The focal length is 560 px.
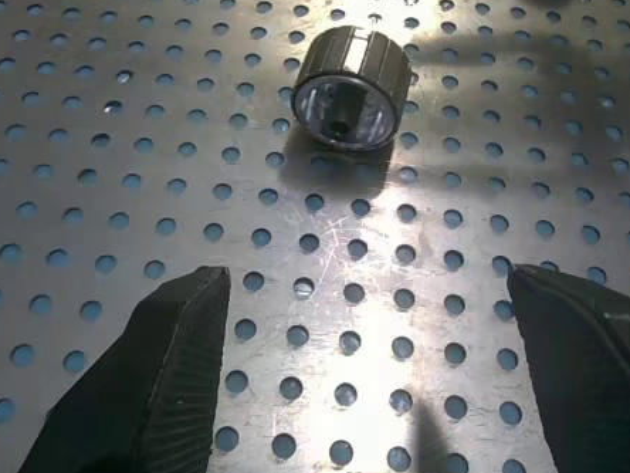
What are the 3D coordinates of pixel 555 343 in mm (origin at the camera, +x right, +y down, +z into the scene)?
(37, 16, 85)

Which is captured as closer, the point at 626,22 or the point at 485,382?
the point at 485,382

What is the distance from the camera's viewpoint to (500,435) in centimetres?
14.3

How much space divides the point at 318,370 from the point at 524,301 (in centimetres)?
6.8

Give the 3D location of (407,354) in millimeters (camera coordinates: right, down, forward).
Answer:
(26, 33, 154)

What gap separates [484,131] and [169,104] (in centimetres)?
10.9

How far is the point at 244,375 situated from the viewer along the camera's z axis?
0.488 feet

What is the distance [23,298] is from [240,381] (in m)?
0.07

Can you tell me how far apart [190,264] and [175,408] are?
9.4cm

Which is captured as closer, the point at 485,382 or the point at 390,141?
the point at 485,382

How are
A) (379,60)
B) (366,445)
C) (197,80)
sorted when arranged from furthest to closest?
(197,80)
(379,60)
(366,445)

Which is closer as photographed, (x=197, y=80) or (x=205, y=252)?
(x=205, y=252)

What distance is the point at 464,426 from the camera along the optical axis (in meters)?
0.14

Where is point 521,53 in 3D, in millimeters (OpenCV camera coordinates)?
(79, -70, 213)

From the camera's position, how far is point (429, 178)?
182 millimetres

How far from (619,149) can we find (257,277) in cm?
13.2

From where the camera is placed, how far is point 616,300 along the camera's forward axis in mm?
79

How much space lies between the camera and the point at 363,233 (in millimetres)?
171

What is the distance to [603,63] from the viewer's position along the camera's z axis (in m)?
0.21

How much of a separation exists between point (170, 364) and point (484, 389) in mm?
104

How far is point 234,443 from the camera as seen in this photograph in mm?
140

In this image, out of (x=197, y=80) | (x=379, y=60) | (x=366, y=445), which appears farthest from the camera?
(x=197, y=80)

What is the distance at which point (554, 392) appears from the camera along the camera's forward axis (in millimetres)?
85
